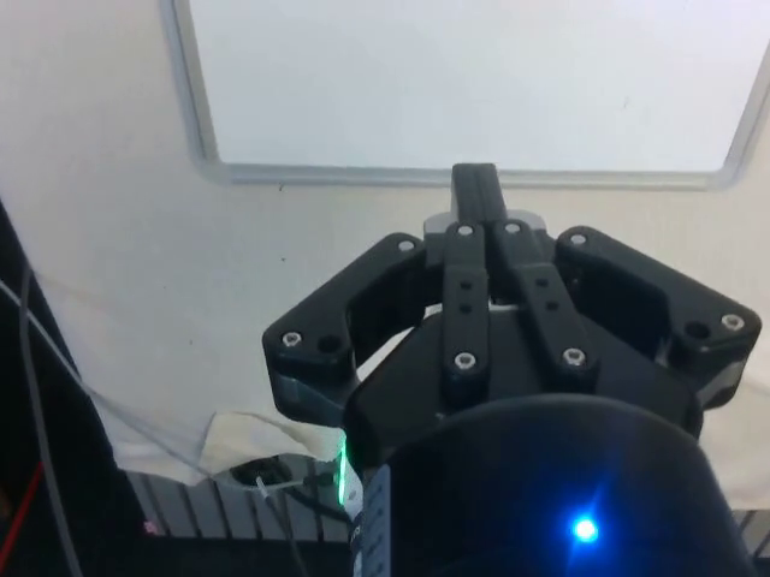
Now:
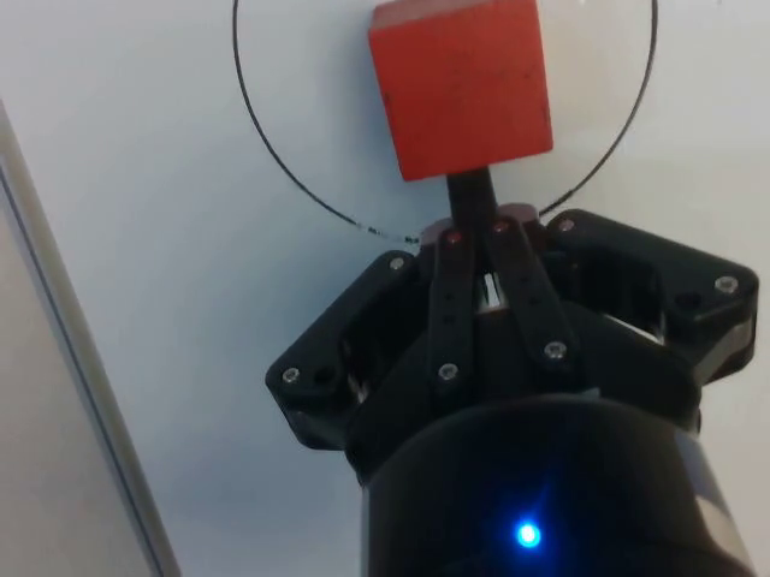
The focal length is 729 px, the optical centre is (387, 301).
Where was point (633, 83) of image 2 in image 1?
out of view
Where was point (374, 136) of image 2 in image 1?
out of view
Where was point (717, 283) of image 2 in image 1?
moved
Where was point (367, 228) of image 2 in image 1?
out of view
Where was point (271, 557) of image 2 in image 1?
out of view
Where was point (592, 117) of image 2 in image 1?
out of view
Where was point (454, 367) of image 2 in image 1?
moved
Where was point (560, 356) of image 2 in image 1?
moved
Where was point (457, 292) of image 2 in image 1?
moved
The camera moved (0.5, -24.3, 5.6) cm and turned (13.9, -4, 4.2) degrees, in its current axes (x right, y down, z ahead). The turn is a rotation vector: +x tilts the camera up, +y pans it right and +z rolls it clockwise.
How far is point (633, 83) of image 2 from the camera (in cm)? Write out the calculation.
Same point in image 1: out of view, so can't triangulate
Depth by eye ≈ 27.0 cm
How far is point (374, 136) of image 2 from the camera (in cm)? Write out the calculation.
Same point in image 1: out of view, so can't triangulate
Depth by eye ≈ 28.4 cm
